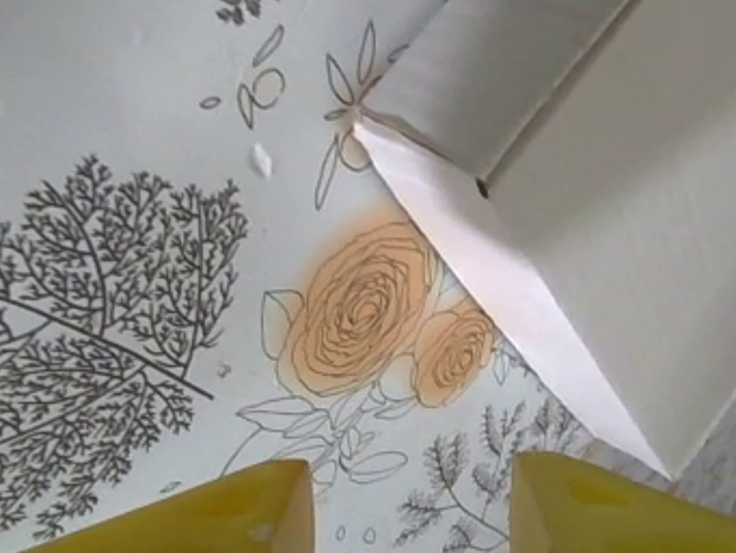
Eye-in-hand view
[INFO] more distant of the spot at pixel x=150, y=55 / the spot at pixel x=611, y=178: The spot at pixel x=611, y=178.
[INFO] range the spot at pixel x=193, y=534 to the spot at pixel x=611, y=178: 95 millimeters.
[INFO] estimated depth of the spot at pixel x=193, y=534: 77 millimeters.
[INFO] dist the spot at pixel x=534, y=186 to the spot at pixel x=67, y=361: 73 millimeters.
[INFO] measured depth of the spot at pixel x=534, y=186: 127 millimeters.
